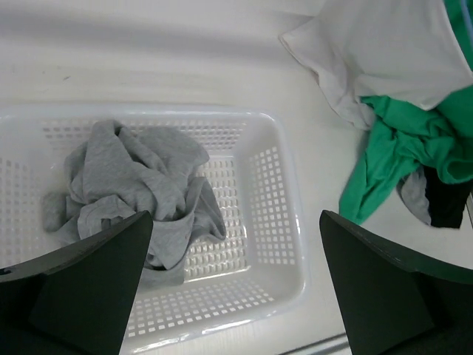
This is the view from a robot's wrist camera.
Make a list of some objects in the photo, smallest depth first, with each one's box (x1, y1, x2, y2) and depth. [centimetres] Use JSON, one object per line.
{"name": "gray cloth", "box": [42, 121, 225, 287], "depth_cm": 30.1}
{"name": "white cloth", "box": [281, 0, 473, 128], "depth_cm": 42.0}
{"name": "white plastic basket", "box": [0, 104, 309, 354], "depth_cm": 43.3}
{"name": "green cloth", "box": [339, 1, 473, 224], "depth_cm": 56.3}
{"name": "gray cloth", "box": [399, 166, 432, 226], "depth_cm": 59.6}
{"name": "black cloth", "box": [423, 166, 473, 229], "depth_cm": 60.2}

